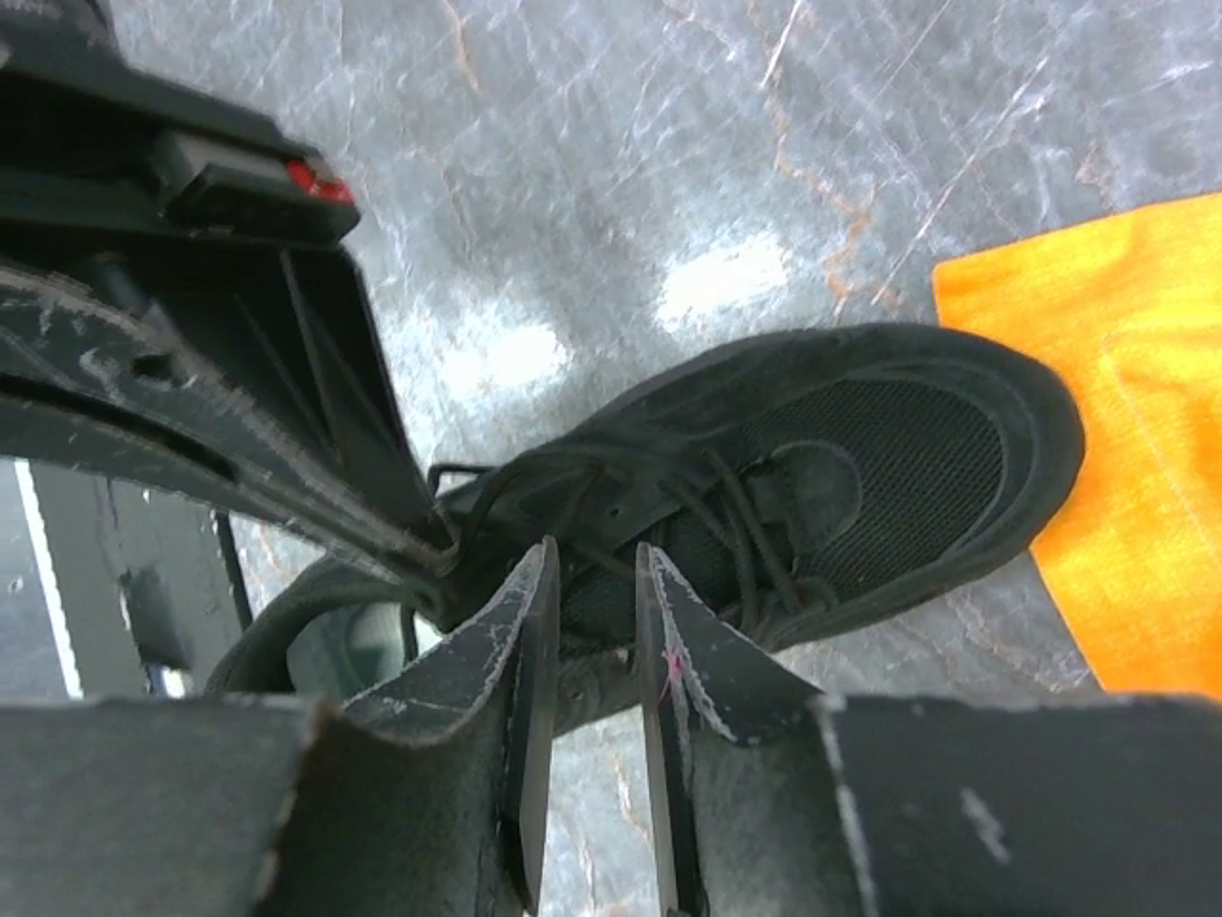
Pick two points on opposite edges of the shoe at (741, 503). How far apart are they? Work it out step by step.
True size ≈ 17.9 cm
Edges: (424, 613), (1065, 393)
Apparent size = sqrt((1065 - 424)^2 + (613 - 393)^2) = 678 px
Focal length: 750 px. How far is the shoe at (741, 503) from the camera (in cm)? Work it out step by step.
Distance from the camera = focal length * true size / apparent size = 750 * 17.9 / 678 = 19.8 cm
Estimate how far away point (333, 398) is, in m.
0.170
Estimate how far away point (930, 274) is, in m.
0.254
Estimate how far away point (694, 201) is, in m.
0.279
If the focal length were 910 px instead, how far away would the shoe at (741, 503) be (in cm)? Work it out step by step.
Distance from the camera = focal length * true size / apparent size = 910 * 17.9 / 678 = 24.0 cm
